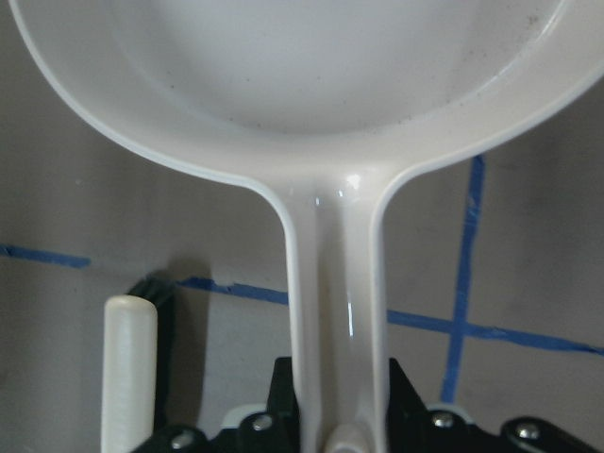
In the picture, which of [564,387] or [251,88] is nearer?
[251,88]

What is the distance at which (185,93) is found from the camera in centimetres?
18.1

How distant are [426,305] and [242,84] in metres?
0.20

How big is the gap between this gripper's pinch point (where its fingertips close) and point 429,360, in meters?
0.17

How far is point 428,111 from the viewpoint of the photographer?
0.559 feet

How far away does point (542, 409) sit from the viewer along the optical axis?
30.0 cm

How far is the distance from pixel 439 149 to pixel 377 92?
0.05 meters

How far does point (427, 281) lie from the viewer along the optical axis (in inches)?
12.12

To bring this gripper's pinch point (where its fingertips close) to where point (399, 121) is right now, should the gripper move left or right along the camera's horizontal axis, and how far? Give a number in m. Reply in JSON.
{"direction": "right", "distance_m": 0.026}

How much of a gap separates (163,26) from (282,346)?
0.23 meters

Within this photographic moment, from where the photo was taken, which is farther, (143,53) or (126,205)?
(126,205)

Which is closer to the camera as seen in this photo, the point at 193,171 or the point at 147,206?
the point at 193,171

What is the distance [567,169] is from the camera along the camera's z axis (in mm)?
286

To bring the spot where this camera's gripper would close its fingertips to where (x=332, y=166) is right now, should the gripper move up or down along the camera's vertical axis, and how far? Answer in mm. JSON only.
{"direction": "up", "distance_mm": 79}

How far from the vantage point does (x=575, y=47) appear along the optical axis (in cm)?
14.5

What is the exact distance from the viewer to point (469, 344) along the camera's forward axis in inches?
12.05

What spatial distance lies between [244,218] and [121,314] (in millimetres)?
107

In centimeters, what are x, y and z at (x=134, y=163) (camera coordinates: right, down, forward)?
(-13.6, -4.7, 34.3)

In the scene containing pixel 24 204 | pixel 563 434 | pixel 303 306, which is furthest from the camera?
pixel 24 204

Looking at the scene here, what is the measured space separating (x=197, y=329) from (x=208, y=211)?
9.3 cm

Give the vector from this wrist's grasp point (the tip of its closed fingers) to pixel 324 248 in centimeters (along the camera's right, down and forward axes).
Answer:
(-0.5, -5.2, -1.9)

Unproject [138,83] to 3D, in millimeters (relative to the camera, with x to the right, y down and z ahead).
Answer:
(-67, -56, 173)

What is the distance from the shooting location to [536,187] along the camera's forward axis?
0.29 m

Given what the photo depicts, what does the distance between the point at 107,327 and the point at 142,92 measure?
0.19m

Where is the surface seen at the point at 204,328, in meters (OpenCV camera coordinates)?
(-0.080, 0.082, 0.340)

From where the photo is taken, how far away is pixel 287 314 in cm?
32.8

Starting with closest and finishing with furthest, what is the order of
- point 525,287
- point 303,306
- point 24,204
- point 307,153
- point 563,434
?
point 563,434 < point 303,306 < point 307,153 < point 525,287 < point 24,204
